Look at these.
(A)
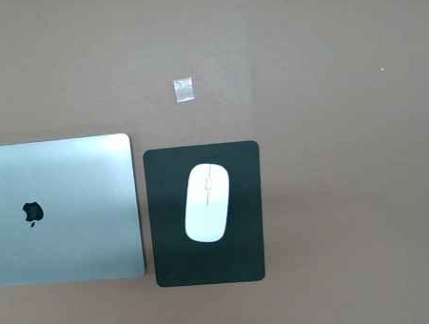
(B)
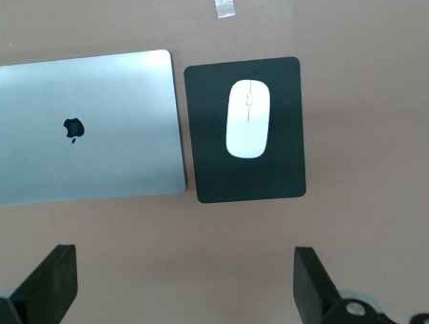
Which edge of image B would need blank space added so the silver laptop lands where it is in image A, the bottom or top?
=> top
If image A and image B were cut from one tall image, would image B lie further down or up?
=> down
